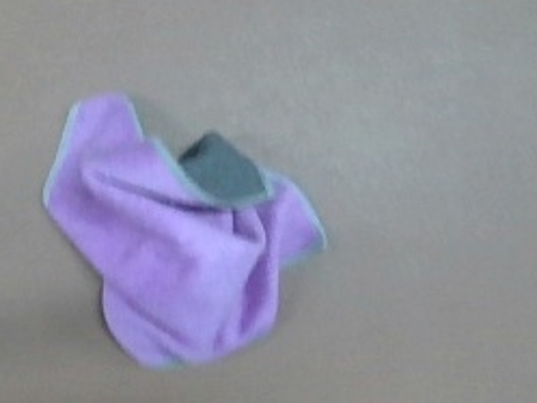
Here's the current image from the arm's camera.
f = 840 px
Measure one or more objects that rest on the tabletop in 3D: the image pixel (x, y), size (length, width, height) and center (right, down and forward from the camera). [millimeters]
purple cloth: [190, 274], [170, 138, 61], [-64, 26, 495] mm

